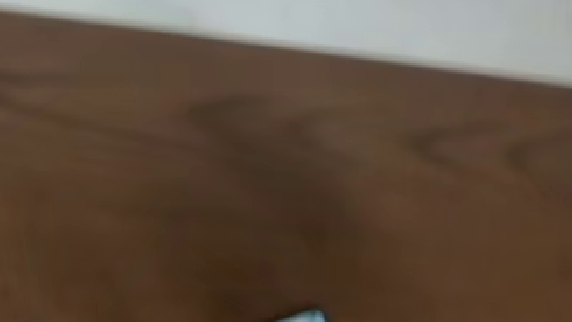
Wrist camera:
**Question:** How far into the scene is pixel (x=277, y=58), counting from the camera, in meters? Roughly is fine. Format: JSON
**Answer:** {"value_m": 0.56}

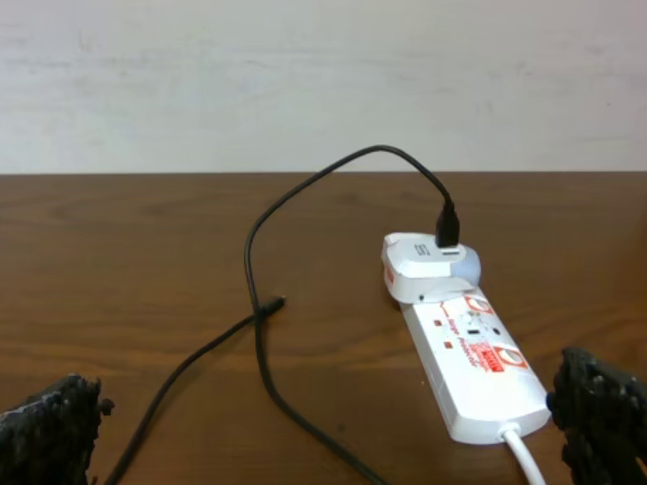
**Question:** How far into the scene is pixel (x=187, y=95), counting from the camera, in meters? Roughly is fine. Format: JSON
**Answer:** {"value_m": 0.55}

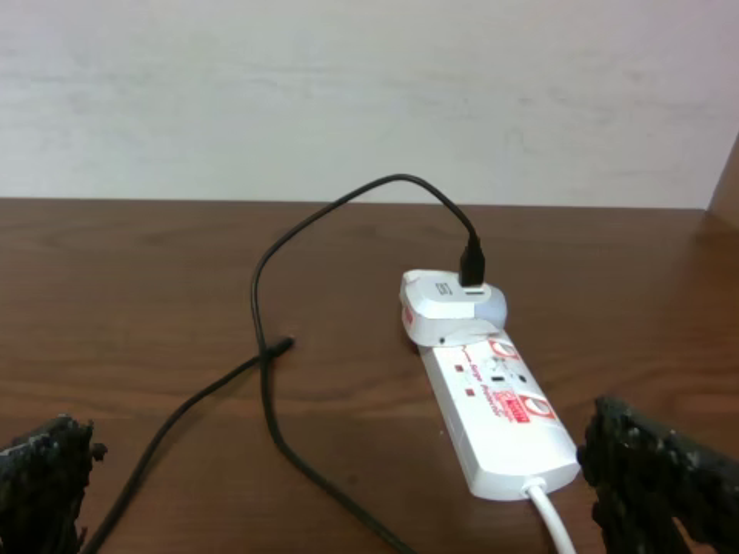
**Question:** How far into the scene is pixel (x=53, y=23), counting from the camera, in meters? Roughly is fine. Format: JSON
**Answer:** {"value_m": 0.48}

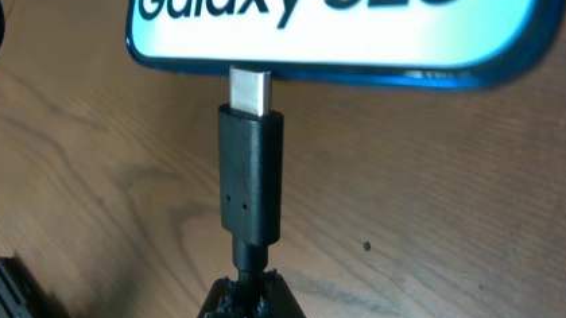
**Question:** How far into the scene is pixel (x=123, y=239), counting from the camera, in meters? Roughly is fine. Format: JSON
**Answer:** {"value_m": 0.41}

